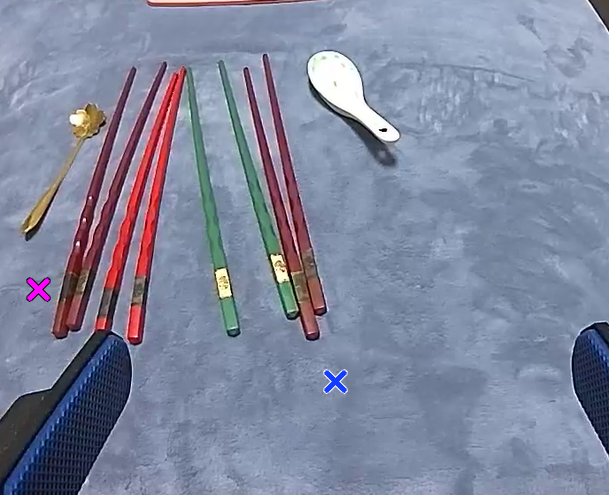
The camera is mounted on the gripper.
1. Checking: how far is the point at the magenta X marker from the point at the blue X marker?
Looks like 18.5 cm.
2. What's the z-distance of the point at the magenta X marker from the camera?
Somewhere near 30.7 cm.
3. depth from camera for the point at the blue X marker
26.8 cm from the camera.
